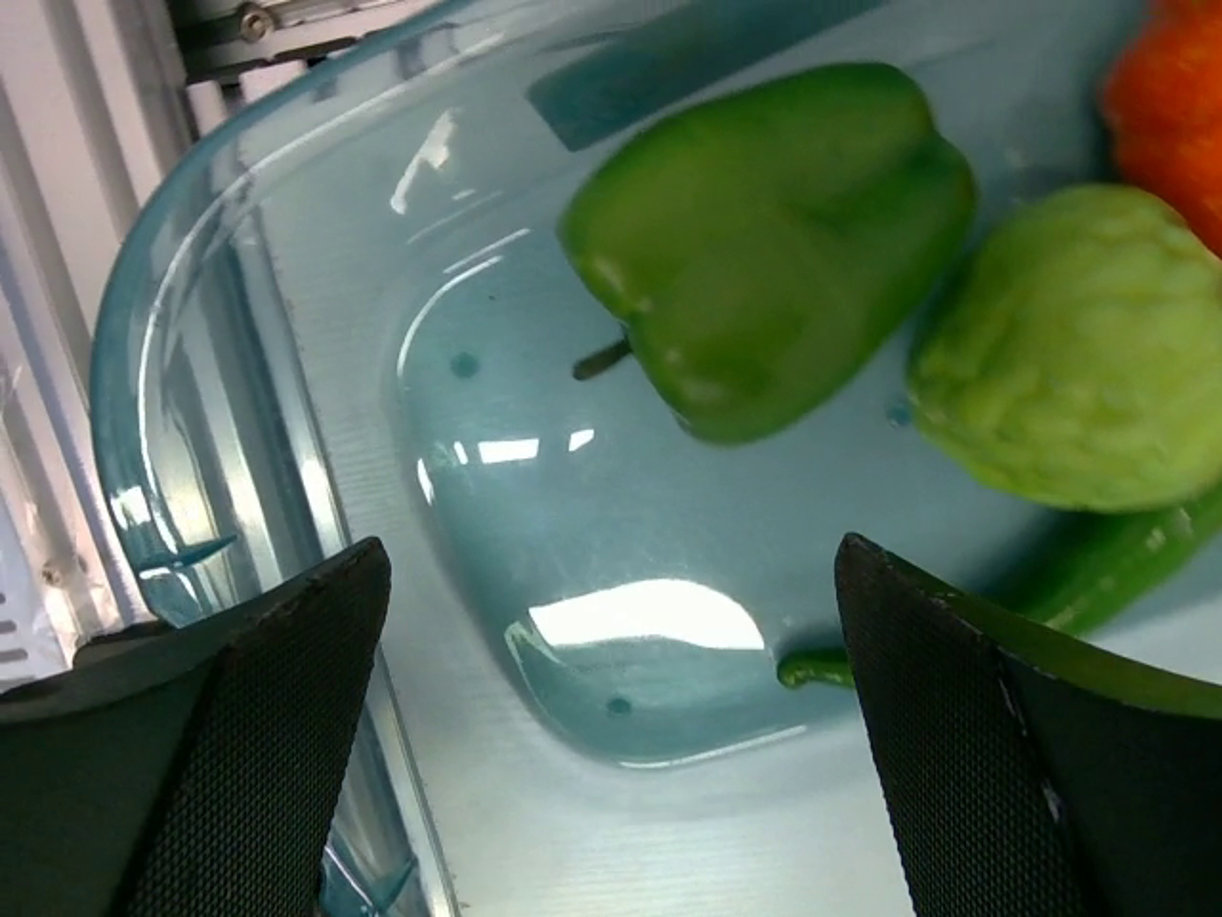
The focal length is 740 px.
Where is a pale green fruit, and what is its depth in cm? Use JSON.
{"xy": [1079, 354], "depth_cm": 15.5}
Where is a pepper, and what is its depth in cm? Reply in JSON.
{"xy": [774, 239], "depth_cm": 15.3}
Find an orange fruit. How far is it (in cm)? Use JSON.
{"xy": [1175, 96], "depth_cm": 17.4}
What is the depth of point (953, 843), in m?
0.098
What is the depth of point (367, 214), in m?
0.227
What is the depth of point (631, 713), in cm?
25.6
